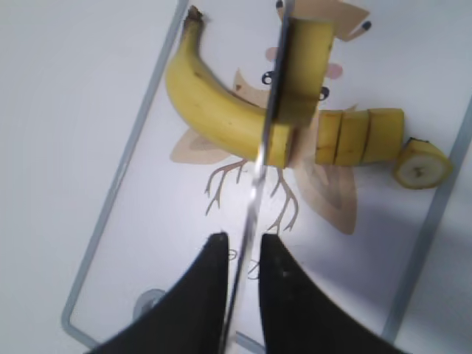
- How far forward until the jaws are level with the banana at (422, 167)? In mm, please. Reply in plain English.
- The banana at (422, 167) lies ahead of the gripper tips, along the gripper axis, by 95 millimeters.
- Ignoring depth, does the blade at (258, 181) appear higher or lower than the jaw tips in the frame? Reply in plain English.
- The blade at (258, 181) is higher in the frame.
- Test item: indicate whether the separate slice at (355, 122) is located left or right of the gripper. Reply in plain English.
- In the photo, the separate slice at (355, 122) is found to the right of the gripper.
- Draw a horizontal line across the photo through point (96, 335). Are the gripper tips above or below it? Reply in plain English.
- The gripper tips appear above point (96, 335) in the photo.
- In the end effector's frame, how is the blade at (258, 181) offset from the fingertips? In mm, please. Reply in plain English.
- The fingertips will meet the blade at (258, 181) after a gripper-frame move of 10 millimeters to the right, 26 millimeters down and 130 millimeters forward.
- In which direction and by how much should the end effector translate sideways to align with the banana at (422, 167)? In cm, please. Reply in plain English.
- The sideways correction needed to align the end effector with the banana at (422, 167) is 10.2 centimeters to the right.
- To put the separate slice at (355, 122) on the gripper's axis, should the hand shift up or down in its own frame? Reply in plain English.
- To aim directly at the separate slice at (355, 122), the end effector must shift, in its own frame, up.
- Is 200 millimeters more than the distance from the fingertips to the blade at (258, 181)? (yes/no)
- yes
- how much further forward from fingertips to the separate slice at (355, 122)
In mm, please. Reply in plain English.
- The forward distance from the fingertips along the gripper's axis to the separate slice at (355, 122) is 98 millimeters.
